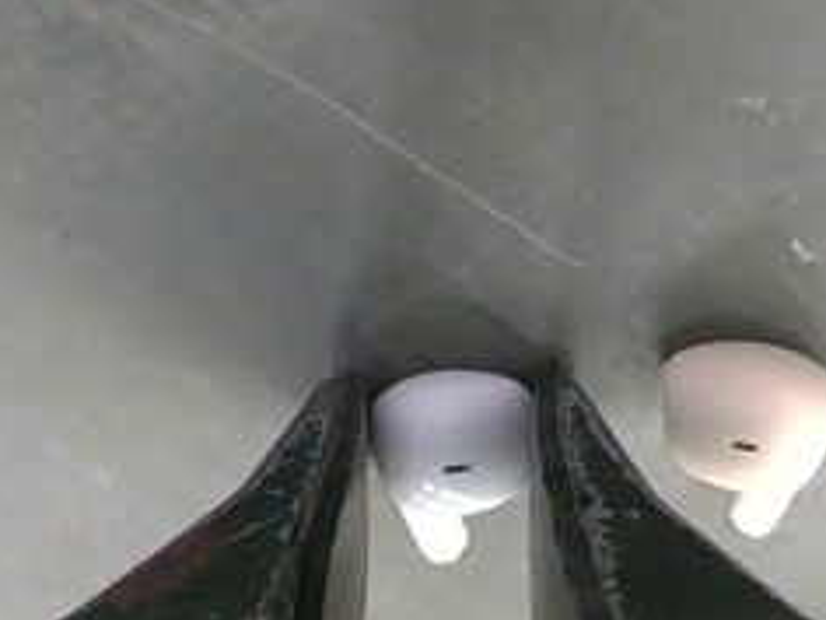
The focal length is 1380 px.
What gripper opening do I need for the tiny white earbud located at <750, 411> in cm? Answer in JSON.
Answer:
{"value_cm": 2}
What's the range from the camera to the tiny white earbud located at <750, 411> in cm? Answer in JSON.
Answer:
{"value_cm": 13}
